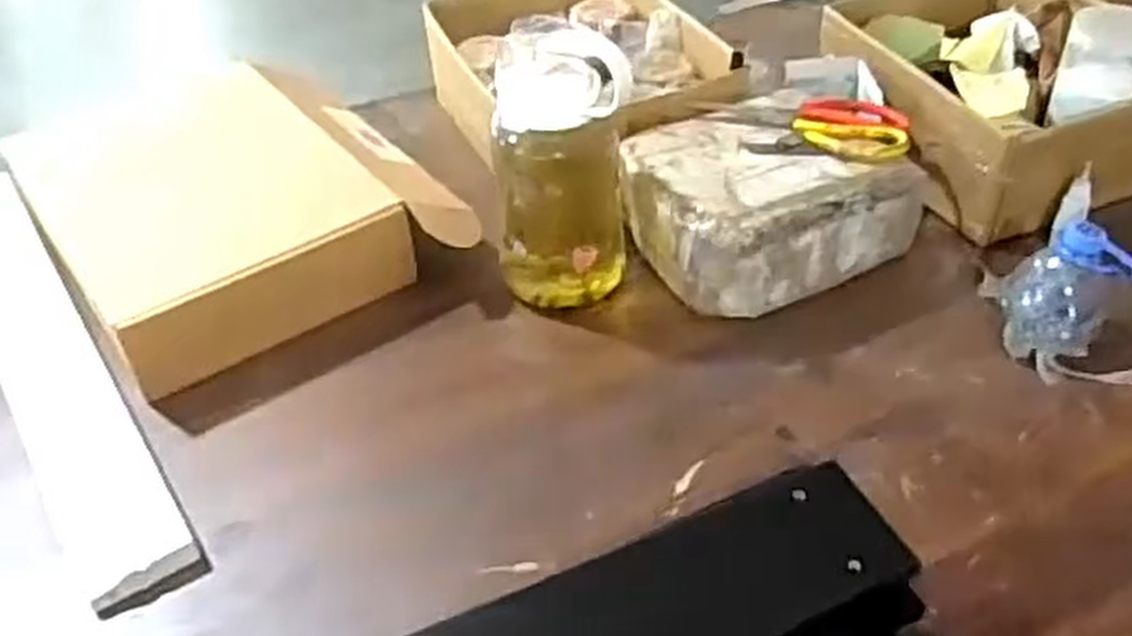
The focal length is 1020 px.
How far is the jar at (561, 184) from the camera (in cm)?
87.9
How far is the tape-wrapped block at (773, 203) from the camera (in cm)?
96.1
